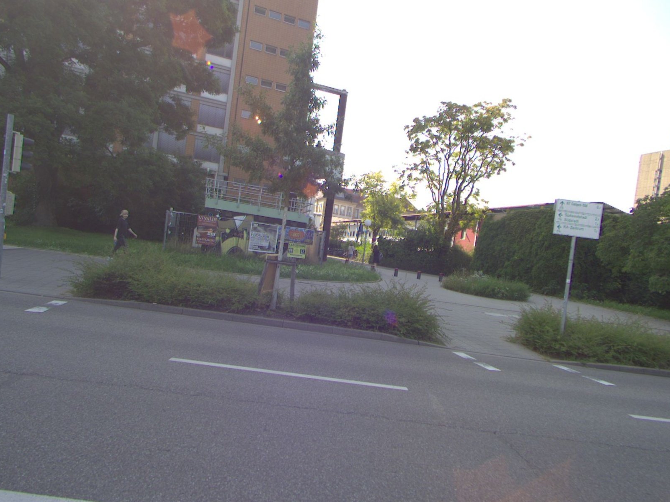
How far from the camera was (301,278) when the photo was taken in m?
16.1

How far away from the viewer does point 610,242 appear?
21.1 meters

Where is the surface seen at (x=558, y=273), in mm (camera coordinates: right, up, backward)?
(14666, -1422, -27128)

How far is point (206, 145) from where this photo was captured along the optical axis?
29.2 ft

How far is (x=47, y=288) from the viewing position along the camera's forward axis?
29.0 ft

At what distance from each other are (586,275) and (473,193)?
16564mm

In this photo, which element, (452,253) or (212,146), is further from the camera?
(452,253)

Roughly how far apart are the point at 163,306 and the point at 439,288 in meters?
15.7

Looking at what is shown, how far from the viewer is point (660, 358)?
9005mm

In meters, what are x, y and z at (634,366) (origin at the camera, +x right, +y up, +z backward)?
(6.42, -2.39, -8.84)

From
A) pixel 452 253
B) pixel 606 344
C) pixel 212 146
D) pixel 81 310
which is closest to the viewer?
pixel 81 310

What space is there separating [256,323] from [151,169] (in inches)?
535

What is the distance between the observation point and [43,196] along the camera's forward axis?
68.5 ft

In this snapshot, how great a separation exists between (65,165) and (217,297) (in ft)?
43.6

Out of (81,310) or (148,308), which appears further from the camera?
(148,308)

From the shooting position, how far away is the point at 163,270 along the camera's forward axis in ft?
29.2

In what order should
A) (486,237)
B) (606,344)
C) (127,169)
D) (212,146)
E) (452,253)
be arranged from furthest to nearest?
(452,253) > (486,237) > (127,169) > (606,344) > (212,146)

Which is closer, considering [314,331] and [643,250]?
[314,331]

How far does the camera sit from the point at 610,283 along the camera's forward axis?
88.0ft

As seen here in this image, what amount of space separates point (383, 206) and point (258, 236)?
29982 mm

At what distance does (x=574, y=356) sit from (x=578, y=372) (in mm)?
1104

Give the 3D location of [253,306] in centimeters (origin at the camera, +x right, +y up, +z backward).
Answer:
(-174, -114, -883)

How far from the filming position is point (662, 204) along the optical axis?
66.8 feet
